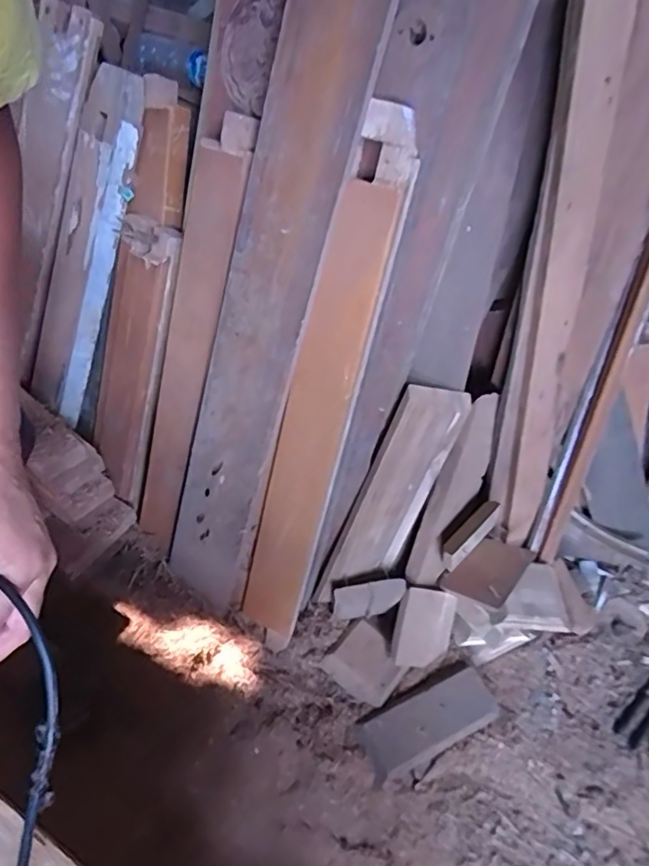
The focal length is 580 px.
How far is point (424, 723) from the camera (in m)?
1.05
